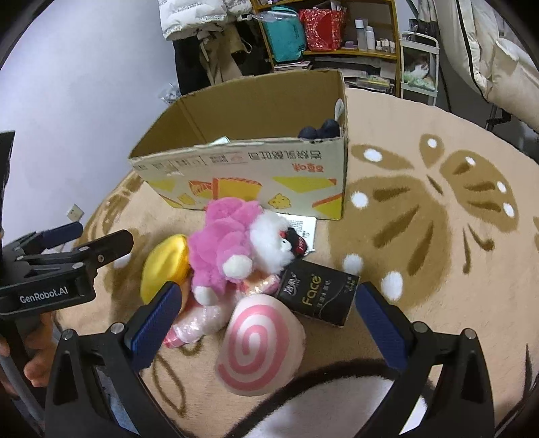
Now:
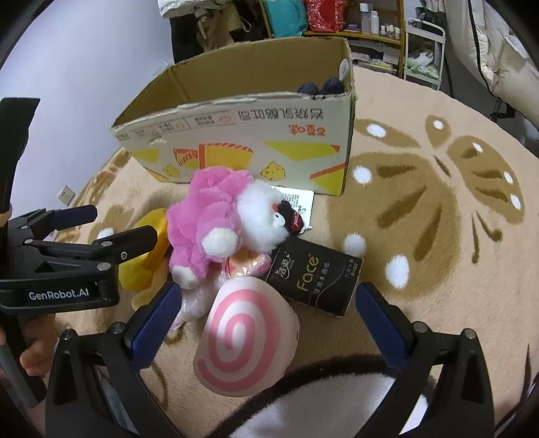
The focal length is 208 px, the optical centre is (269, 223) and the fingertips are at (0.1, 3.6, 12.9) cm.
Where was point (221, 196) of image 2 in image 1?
[236, 226]
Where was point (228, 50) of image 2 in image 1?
[234, 84]
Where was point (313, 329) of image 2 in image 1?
[317, 338]
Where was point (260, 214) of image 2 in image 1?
[269, 240]
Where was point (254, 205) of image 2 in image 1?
[264, 233]
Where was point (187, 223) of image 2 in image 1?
[207, 250]
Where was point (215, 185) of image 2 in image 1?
[229, 215]
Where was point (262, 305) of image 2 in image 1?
[274, 317]
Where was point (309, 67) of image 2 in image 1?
[308, 103]
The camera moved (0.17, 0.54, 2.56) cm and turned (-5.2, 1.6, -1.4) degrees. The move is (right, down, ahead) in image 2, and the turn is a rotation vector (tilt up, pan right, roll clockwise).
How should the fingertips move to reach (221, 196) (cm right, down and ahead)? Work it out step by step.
Match in image 1: (236, 226)
Lens distortion: small
With the camera's turn undone = (236, 226) rotated by (5.2, -1.6, 1.4) degrees = (230, 206)
Shift in y = 206 − 196 = 10 px
Pixels from centre = 206 − 223 = -17 px
Depth = (focal length × move down − pixels from centre × move ahead) ÷ shift = (208 × 0.54 − (-17) × 2.56) ÷ 10 = (112.32 − (-43.52)) ÷ 10 = 155.84 ÷ 10 = 15.6 cm
Right of the camera = (x − centre x) × depth ÷ focal length = (221 − 269) × 15.6 ÷ 208 = -3.6 cm
Down from the camera = (y − centre y) × depth ÷ focal length = (196 − 223) × 15.6 ÷ 208 = -2.0 cm
Offset = (right, down, depth) − fingertips = (-3.6, -2.0, 15.6) − (0.1, 3.6, 12.9) = (-3.7, -5.6, 2.7) cm
Is that point where the fingertips would close? no
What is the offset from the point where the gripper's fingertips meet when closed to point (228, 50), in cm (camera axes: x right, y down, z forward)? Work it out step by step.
Match in image 1: (234, 84)
Lens distortion: too large to triangulate
Depth by eye ≈ 19.0 cm
Right of the camera ≈ -5.0 cm
Down from the camera ≈ -21.7 cm
Offset = (right, down, depth) − fingertips = (-5.0, -21.7, 19.0) − (0.1, 3.6, 12.9) = (-5.1, -25.3, 6.1) cm
Is that point where the fingertips would close? no
